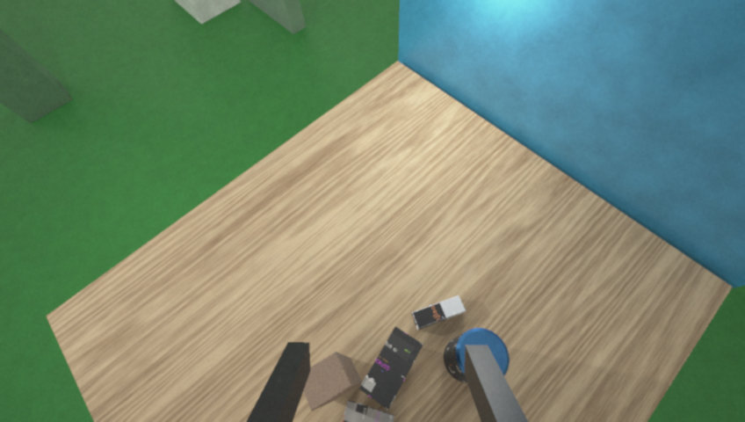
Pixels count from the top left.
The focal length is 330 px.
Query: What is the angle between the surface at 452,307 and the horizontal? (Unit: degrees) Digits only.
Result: 0
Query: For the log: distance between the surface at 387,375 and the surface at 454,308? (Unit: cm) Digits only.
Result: 21.2
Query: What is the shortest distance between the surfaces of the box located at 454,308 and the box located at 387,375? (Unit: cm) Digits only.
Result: 3.3
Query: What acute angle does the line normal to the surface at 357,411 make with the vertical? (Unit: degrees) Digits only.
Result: 0
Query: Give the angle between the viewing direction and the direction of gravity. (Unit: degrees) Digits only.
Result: 26
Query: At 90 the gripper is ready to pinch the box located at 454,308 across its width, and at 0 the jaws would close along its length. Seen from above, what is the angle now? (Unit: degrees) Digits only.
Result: 20
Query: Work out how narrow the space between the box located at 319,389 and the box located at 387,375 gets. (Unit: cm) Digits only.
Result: 1.0
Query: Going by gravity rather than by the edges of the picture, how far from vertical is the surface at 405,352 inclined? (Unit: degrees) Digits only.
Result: 90
